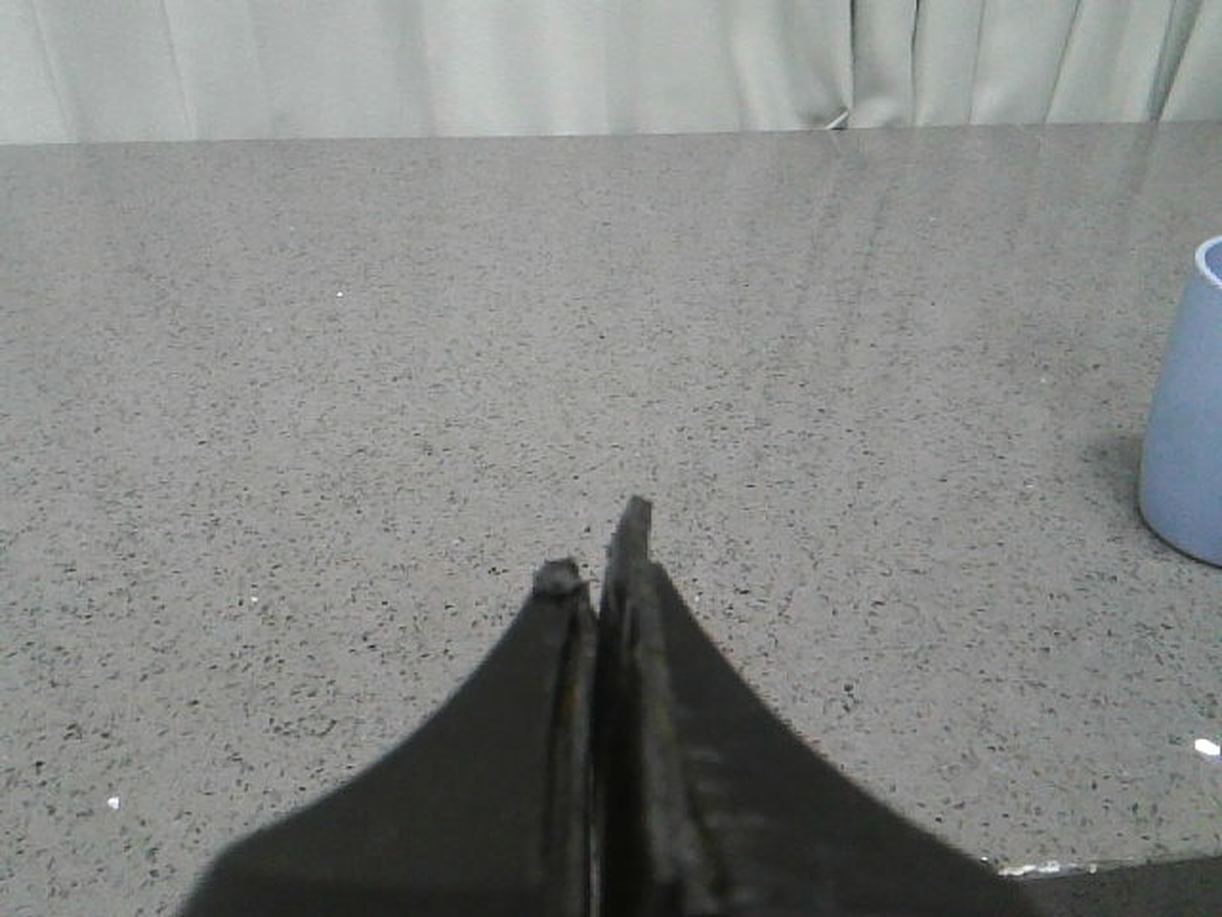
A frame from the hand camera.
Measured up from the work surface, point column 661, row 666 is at 0.167 metres.
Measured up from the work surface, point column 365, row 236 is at 0.000 metres.
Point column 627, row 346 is 0.000 metres above the work surface.
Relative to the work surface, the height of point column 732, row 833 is 0.178 metres.
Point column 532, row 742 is 0.173 metres above the work surface.
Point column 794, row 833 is 0.178 metres above the work surface.
